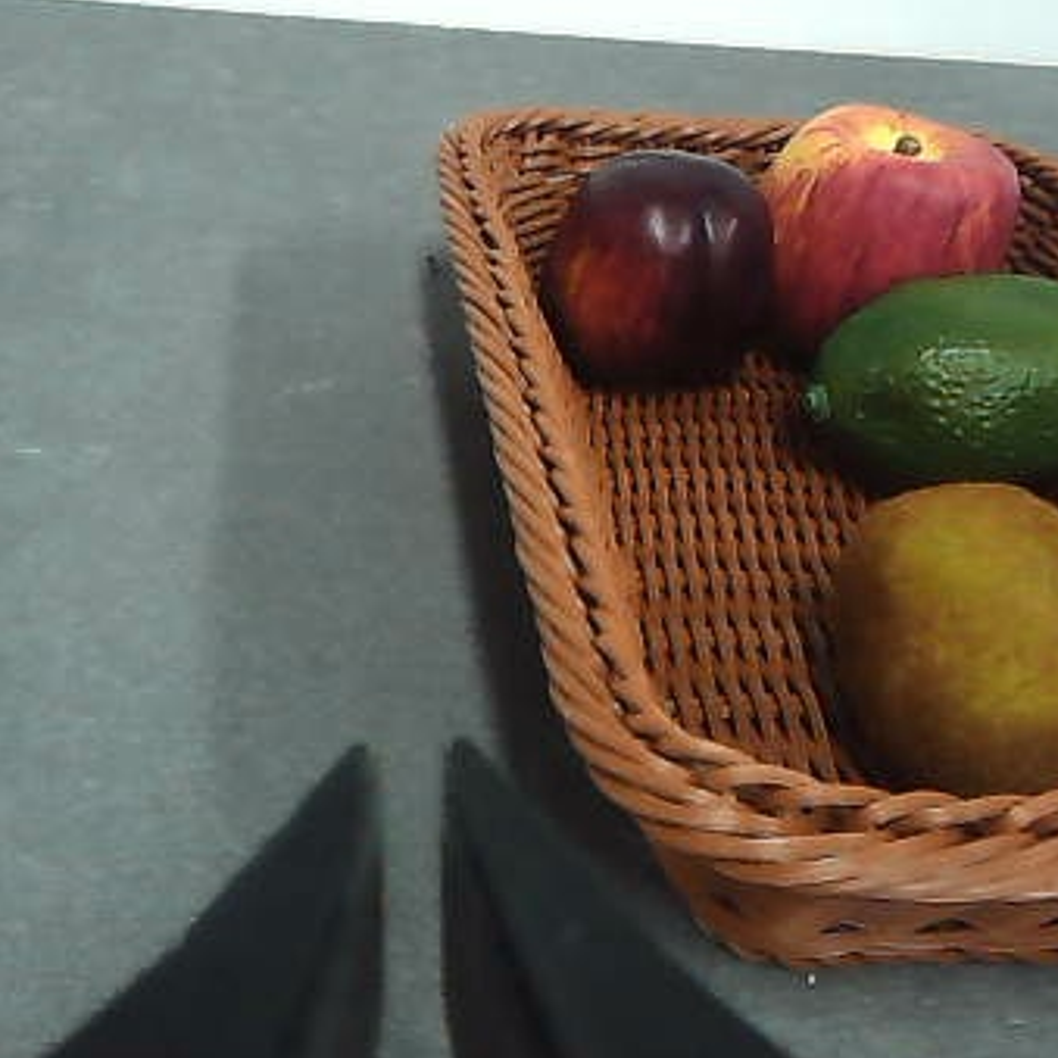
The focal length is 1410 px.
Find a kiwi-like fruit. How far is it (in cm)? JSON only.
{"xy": [1000, 641], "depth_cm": 25.3}
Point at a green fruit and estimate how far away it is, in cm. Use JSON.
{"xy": [975, 379], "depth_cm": 33.5}
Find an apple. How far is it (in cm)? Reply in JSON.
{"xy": [891, 216], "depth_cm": 37.1}
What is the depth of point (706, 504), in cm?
35.4
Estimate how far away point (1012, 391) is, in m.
0.335
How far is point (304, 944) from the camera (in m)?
0.088
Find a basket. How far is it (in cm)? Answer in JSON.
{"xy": [641, 725], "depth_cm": 20.7}
